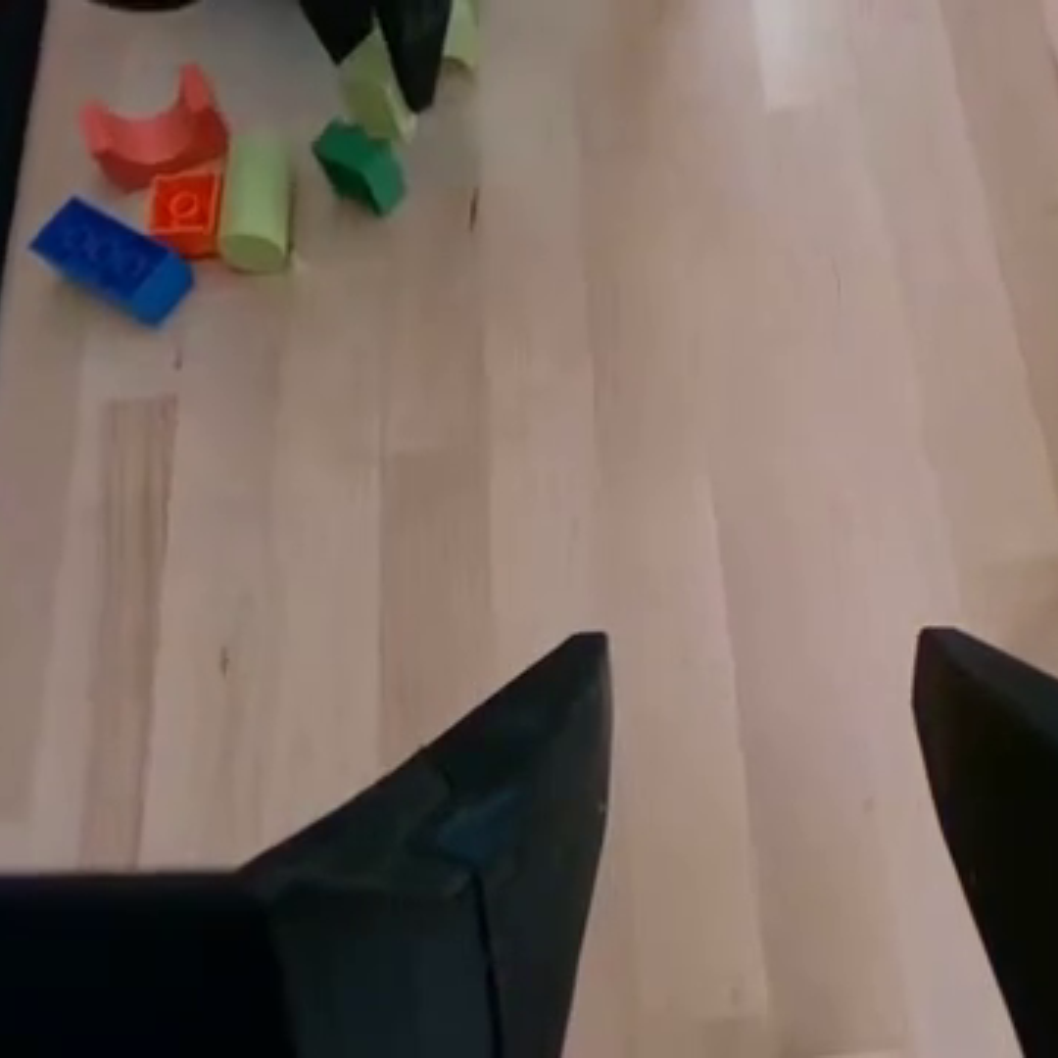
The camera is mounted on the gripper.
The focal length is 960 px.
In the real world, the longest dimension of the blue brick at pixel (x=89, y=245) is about 6.8cm.
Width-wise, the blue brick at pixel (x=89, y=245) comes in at 3.4cm.
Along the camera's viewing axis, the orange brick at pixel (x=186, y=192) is 43.3cm out.
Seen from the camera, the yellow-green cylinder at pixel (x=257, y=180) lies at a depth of 43.6cm.
